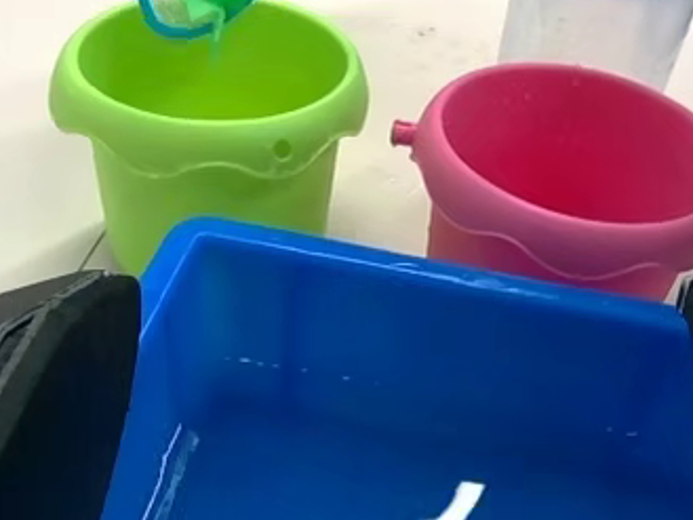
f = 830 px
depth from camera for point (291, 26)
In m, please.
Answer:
I'd estimate 0.328 m.
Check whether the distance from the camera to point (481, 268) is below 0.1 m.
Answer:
No.
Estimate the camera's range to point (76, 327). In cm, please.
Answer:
The camera is 7.5 cm from point (76, 327).
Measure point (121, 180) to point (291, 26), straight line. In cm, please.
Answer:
Straight line: 9.4 cm.
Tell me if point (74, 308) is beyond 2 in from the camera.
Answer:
Yes.
